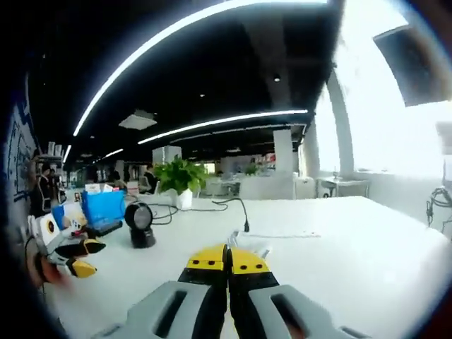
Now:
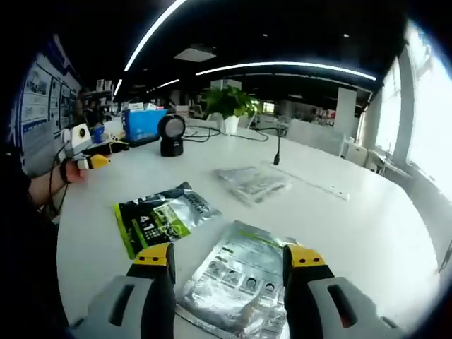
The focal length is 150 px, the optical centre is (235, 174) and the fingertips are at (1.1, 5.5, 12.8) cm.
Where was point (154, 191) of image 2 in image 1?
[148, 289]
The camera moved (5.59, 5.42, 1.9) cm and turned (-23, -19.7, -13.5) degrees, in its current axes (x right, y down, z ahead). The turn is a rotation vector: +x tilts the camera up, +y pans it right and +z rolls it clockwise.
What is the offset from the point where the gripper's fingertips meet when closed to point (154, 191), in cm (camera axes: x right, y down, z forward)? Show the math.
Same point in image 1: (148, 289)
Lens distortion: too large to triangulate
Depth ≈ 27.1 cm
Right of the camera ≈ -16.5 cm
Down from the camera ≈ 3.4 cm
Offset = (right, down, depth) - fingertips = (-16.5, 3.4, 27.1) - (1.1, 5.5, 12.8) = (-17.6, -2.1, 14.3) cm
Between the fingers? no
